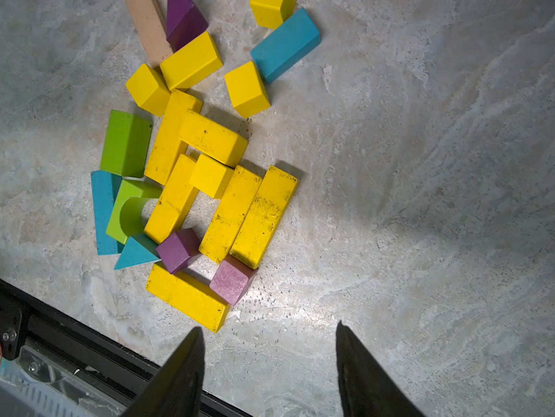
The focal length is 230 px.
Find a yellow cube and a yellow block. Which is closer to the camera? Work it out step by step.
Yellow cube: at (248, 94), depth ~ 21.4 cm
Yellow block: at (190, 296), depth ~ 24.1 cm
Compare the depths: 21.4 < 24.1
Closer to the camera: yellow cube
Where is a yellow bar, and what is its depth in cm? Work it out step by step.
Location: (271, 200)
Opposite edges: (242, 261), (285, 172)
Apparent span = sqrt((285 - 242)**2 + (261 - 172)**2) = 99 px
True span ~ 9.0 cm
Distance = focal length * true span / apparent span = 230 * 9.0 / 99 = 20.9 cm
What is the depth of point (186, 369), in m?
0.076
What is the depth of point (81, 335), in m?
0.294
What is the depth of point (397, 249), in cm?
21.2
